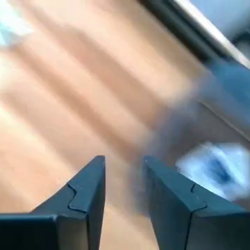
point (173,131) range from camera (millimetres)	250
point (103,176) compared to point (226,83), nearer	point (103,176)
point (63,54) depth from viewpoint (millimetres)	235
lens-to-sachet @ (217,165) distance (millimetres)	253
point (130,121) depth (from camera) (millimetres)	244
